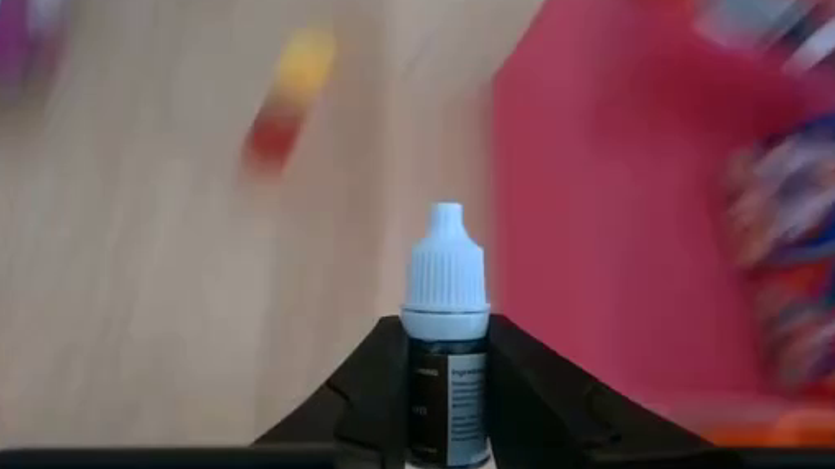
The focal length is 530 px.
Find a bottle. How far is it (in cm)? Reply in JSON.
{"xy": [445, 310], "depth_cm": 9.3}
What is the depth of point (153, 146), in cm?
20.5
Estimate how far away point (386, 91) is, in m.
0.256
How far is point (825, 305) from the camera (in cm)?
28.3
